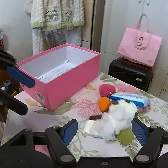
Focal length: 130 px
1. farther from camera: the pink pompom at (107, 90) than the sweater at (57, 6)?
No.
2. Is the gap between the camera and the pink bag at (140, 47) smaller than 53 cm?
No.
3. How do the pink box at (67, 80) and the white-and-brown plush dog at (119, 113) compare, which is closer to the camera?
I'd say the white-and-brown plush dog.
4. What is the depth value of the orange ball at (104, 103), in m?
Maybe 0.39 m.
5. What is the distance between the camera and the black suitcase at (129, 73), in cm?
That's 95 cm.
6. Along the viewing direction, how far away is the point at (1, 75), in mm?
The depth is 1174 mm.
